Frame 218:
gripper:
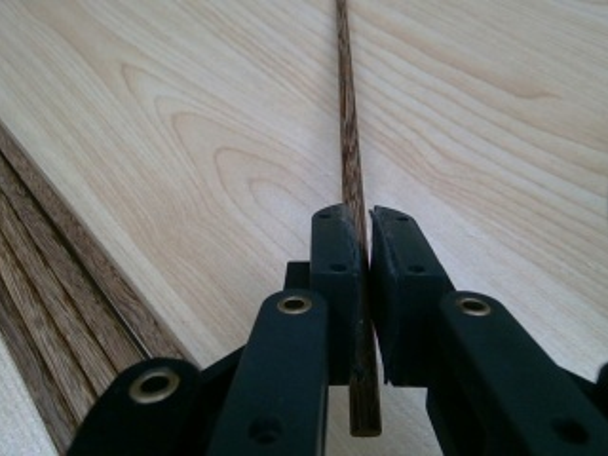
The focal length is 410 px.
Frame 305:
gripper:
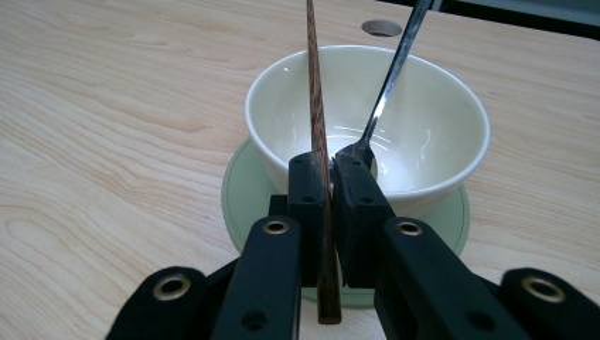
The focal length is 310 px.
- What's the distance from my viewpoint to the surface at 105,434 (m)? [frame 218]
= 0.051
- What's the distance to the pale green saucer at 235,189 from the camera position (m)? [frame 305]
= 0.203
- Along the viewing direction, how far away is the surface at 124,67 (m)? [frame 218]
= 0.199
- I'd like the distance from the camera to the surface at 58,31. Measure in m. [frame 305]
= 0.365
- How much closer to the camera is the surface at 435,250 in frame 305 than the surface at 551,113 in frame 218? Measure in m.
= 0.109
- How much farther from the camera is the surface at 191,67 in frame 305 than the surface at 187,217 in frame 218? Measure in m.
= 0.164
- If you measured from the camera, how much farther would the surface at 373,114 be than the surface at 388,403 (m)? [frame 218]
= 0.067
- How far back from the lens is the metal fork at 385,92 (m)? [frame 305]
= 0.188
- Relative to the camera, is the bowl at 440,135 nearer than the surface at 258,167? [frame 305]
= yes
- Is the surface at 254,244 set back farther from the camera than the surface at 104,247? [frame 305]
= no
